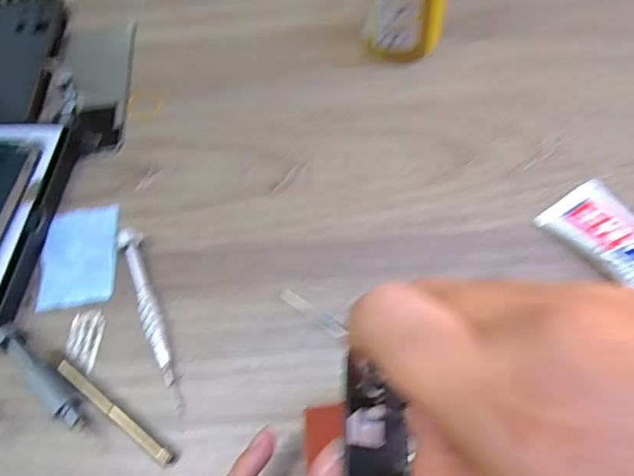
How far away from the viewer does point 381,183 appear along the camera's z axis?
0.343 meters

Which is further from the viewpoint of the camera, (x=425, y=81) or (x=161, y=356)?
(x=425, y=81)

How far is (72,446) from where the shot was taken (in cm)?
27.8

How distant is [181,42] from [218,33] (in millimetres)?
35

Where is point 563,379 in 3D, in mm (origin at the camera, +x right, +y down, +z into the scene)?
(56, 32, 105)

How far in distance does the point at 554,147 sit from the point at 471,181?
6.5 cm

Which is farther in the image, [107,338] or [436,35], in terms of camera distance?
[436,35]

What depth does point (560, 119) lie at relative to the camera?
0.345 m

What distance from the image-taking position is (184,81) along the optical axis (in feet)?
1.340

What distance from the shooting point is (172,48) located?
426 mm

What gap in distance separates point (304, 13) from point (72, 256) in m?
0.293

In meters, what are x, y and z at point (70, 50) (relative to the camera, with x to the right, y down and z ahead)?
(-0.234, -0.178, 0.446)

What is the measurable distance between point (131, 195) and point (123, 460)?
7.35 inches

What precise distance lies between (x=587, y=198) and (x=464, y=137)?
0.095m

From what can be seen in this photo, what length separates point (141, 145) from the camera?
0.381m

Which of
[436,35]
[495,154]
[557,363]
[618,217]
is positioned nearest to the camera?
[557,363]

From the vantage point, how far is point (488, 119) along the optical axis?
0.356 m

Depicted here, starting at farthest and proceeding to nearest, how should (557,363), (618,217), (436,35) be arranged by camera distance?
(436,35)
(618,217)
(557,363)

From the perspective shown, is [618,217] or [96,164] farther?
[96,164]

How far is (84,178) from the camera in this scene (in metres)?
0.369

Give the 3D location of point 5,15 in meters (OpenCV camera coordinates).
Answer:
(-0.299, -0.213, 0.452)

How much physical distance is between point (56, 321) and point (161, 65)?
0.767ft

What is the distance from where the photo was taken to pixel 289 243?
1.087 ft
